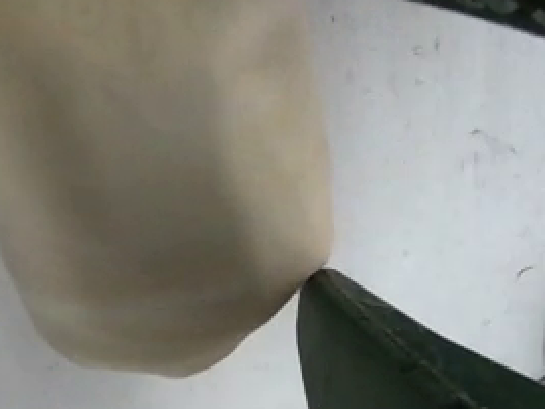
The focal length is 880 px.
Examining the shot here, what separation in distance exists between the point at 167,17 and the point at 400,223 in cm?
14.2

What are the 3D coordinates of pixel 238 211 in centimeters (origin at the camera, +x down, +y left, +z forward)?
(0.1, 0.5, 12.6)

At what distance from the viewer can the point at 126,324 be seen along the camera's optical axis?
0.435 feet

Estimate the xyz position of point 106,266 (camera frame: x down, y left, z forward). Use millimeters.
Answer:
(9, 24, 127)

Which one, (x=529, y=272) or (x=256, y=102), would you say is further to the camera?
(x=529, y=272)

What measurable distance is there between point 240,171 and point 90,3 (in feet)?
0.105

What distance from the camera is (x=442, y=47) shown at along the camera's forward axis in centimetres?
21.3

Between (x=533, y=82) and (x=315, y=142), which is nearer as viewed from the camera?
(x=315, y=142)

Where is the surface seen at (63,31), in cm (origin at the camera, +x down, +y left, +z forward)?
(-2.2, 2.6, 10.6)

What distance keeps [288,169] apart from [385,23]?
81mm

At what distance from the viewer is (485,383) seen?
0.096 metres

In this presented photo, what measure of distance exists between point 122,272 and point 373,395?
41mm

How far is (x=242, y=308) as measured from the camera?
137 mm

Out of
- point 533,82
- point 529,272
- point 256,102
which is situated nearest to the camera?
point 256,102

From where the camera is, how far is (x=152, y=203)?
0.122 meters

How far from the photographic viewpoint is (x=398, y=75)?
20.9 cm

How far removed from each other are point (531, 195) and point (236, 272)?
0.154m

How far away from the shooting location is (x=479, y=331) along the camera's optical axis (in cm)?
28.8

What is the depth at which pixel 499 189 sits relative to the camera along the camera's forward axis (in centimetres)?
25.5

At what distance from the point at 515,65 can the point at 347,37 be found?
57 millimetres

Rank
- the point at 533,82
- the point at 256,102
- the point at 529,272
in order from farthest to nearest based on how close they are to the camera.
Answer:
the point at 529,272 → the point at 533,82 → the point at 256,102

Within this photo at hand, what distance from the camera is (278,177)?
0.128 meters
